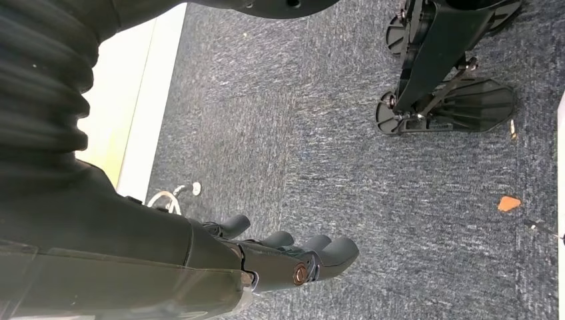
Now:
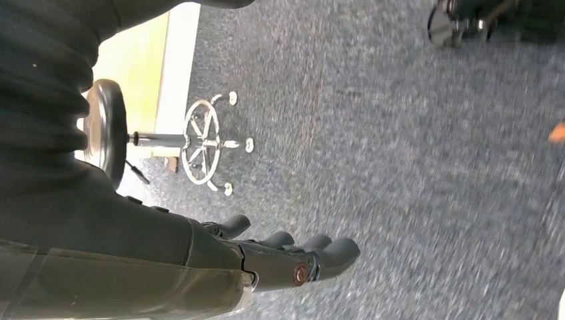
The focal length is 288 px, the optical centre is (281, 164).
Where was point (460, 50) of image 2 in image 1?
[406, 138]
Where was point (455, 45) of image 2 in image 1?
[401, 133]
